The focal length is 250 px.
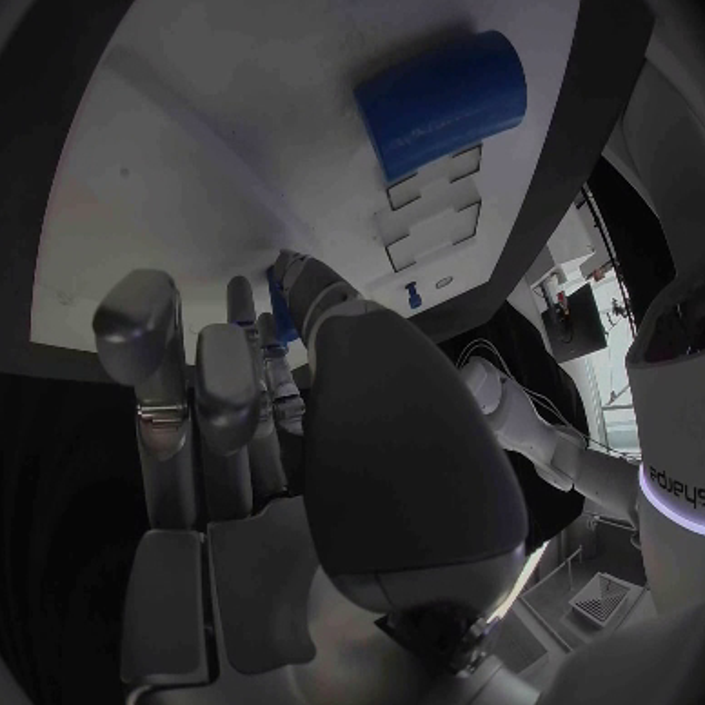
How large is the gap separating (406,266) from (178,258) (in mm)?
151

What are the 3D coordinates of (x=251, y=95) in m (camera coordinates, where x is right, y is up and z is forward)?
(-0.035, 0.074, 0.064)

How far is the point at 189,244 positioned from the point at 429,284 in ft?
0.794

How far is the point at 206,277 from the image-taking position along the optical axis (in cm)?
12.1

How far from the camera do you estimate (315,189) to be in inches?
4.54

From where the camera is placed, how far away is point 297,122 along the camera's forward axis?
0.264ft

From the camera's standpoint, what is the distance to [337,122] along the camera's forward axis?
0.086 meters

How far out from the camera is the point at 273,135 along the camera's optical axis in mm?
81

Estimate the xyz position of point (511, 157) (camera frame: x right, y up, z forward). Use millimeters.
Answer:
(106, 100, 121)

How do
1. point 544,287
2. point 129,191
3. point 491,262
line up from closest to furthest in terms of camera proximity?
point 129,191 < point 491,262 < point 544,287

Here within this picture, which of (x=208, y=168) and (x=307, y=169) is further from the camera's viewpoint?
(x=307, y=169)

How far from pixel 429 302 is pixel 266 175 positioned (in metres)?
0.282

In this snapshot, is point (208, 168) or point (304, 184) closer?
point (208, 168)

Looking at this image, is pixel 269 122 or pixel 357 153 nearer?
pixel 269 122

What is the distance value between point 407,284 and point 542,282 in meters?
1.862

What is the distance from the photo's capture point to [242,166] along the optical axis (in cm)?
8.4

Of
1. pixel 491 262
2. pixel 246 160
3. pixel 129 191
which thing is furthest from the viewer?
pixel 491 262

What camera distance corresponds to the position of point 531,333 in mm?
1418

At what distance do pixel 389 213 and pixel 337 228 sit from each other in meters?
0.035

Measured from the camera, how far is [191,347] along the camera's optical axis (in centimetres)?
21.1

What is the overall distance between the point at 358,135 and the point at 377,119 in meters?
0.030

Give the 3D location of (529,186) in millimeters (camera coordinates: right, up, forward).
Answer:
(147, 107, 153)

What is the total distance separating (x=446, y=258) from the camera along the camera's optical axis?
0.222 m
